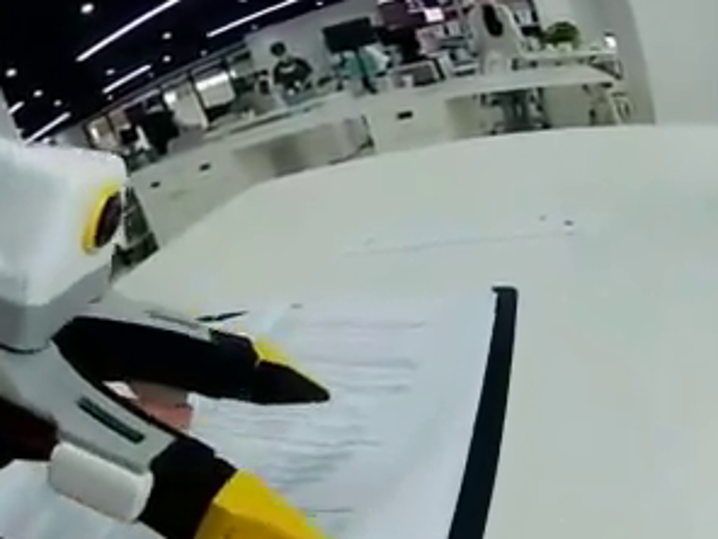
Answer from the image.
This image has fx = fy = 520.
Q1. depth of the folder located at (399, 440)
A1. Approximately 26.2 centimeters

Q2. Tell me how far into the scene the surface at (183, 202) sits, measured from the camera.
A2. Approximately 281.7 centimeters

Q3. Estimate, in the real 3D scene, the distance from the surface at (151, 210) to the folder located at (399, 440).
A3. Approximately 295.6 centimeters

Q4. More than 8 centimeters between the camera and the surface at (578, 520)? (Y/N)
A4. Y

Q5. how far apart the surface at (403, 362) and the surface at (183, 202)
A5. Approximately 272.1 centimeters

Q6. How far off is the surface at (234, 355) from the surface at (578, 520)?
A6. Approximately 17.7 centimeters

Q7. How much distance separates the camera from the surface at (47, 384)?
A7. Approximately 13.7 centimeters

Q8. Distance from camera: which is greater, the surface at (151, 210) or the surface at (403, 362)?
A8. The surface at (151, 210)

